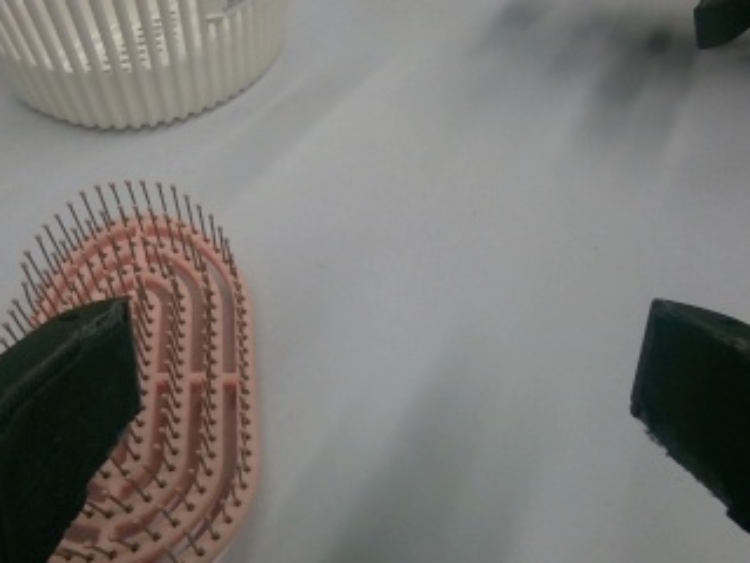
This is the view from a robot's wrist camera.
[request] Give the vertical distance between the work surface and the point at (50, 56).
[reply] 3.9cm
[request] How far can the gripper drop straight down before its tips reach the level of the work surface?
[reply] 6.2cm
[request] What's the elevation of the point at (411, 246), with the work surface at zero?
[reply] 0.0cm
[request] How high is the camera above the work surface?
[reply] 15.7cm
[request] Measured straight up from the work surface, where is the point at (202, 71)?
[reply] 2.5cm
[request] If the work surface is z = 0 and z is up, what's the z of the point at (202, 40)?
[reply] 3.9cm
